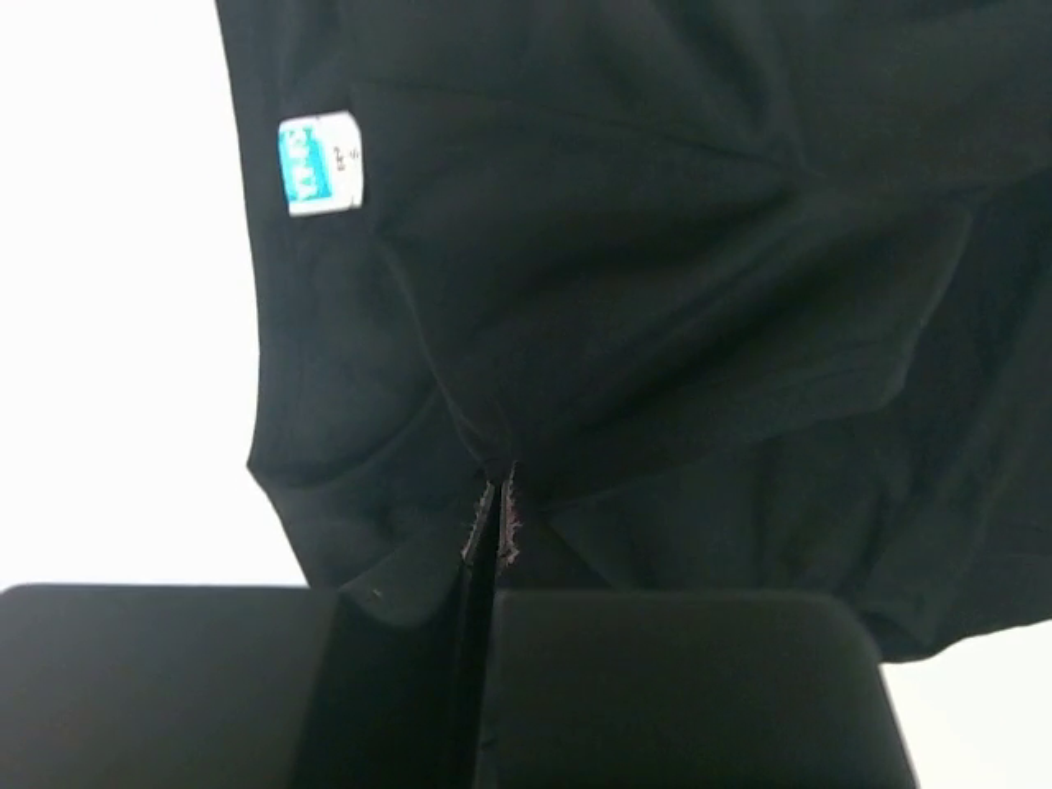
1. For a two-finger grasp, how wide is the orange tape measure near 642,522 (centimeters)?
This photo doesn't show any orange tape measure.
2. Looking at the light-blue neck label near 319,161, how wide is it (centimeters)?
2.4 cm
